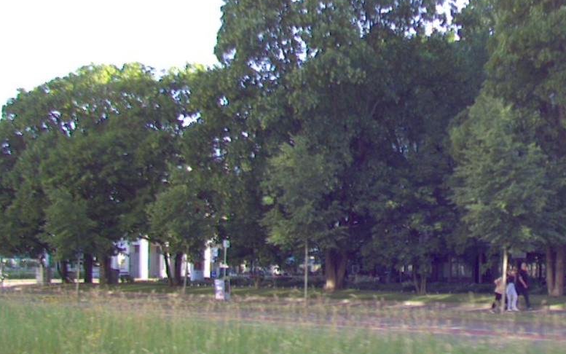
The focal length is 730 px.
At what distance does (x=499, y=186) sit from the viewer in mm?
22989

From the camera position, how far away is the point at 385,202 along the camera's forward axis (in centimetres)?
3323

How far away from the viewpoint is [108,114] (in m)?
51.8

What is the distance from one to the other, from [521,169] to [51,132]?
136 feet

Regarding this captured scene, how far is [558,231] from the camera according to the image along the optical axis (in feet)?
91.4

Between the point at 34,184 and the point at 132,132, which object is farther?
the point at 34,184

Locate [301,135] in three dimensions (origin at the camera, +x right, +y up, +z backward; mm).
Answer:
(959, 1847, -34033)

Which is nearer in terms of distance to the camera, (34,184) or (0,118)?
(34,184)

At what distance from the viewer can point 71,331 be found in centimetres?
1106

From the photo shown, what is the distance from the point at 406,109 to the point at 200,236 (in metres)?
16.4

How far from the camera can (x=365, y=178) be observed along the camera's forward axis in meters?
35.7

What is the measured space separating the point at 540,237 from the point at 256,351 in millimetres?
16894

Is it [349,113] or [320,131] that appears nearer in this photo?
[320,131]

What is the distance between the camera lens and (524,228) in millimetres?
24041

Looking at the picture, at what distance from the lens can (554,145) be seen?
1141 inches

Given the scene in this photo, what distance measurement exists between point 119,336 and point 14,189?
4617cm

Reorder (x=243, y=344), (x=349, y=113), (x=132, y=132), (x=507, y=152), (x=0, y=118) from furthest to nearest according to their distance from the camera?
(x=0, y=118) > (x=132, y=132) > (x=349, y=113) > (x=507, y=152) > (x=243, y=344)

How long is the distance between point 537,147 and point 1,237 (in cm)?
3777

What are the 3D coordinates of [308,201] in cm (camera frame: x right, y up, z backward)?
(112, -100, -3058)

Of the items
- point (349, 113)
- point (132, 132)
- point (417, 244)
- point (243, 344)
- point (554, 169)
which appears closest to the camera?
point (243, 344)

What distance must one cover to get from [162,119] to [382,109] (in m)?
15.0

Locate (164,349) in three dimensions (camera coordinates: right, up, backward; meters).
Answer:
(-1.47, -2.15, -9.53)

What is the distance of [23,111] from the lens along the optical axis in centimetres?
5437
